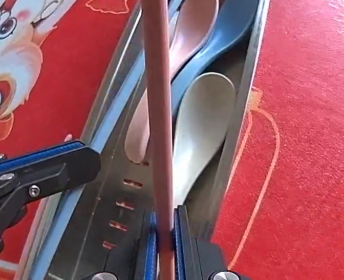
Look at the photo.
1. i need the depth for the pink ridged plastic chopstick at (154, 34)
7.2 cm
2. Need depth of the spot at (214, 124) from the camera.
20.7 cm
3. Is the spot at (253, 262) out past 10 cm from the camera?
yes
